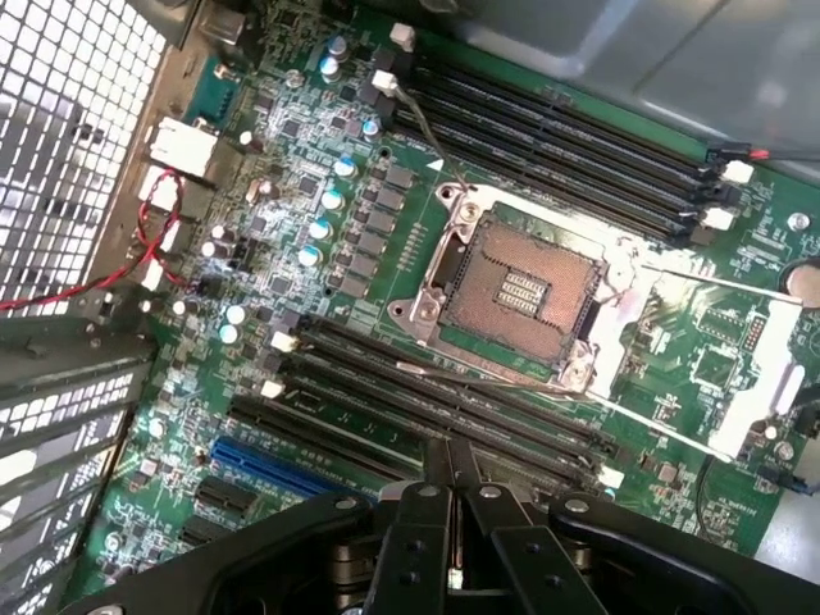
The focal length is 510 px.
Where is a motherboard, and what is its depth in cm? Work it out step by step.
Pixel: (593, 313)
Endpoints: (146, 288), (804, 442)
Size in the image = √((804 - 146)² + (442 - 288)²) = 676 px
Physical size ≈ 29.4 cm
Depth = focal length × physical size / size in the image = 510 × 29.4 / 676 = 22.2 cm
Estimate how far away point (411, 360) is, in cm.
22.2
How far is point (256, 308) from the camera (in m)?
0.228
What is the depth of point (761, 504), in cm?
22.2
